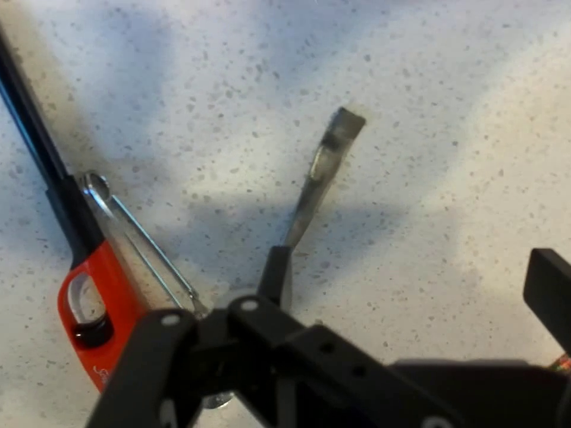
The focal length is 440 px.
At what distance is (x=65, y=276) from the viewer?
25.1cm

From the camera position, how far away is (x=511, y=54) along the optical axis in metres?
0.231

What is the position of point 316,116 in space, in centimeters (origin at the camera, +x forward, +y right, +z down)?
(23.2, 1.7, -5.2)

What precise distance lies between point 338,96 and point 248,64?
49mm

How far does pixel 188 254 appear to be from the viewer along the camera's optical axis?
25.6 cm

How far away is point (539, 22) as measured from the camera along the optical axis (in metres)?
0.227

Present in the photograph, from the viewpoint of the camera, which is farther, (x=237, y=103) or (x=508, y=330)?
(x=508, y=330)

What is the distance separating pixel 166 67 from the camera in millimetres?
215

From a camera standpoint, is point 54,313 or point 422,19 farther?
point 54,313

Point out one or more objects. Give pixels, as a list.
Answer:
- thin wire handle (150, 244)

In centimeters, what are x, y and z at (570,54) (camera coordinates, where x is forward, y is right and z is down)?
(23.5, 16.2, -9.1)

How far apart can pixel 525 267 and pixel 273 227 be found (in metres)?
0.183

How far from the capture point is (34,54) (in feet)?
0.677

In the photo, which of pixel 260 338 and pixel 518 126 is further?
pixel 518 126

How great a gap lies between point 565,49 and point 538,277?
0.536 feet

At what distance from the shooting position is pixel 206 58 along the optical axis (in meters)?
0.215

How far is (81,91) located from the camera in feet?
0.704

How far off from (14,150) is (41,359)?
0.127m
